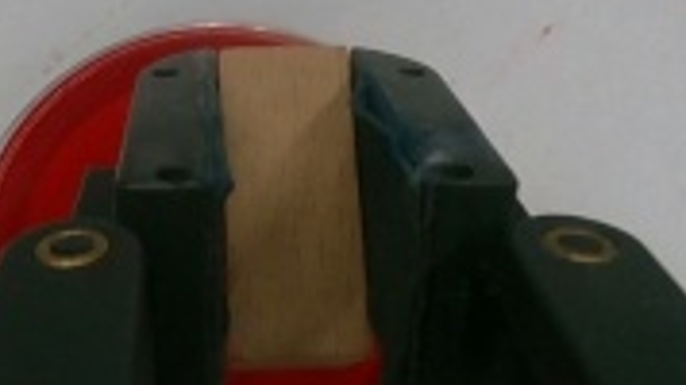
When you look at this picture and think about how far things are from the camera, which would you say is nearer, the spot at pixel 21,5 or the small light-brown wooden stamp block at 290,194?
Answer: the small light-brown wooden stamp block at 290,194
Has the spot at pixel 221,240 got more than 3 cm of space between it and the camera?
Answer: yes
need distance the small light-brown wooden stamp block at 290,194 to the spot at pixel 395,159
Answer: 1.6 cm
Measure the spot at pixel 21,5 to the spot at pixel 591,344, straight line.
Answer: 12.9 cm
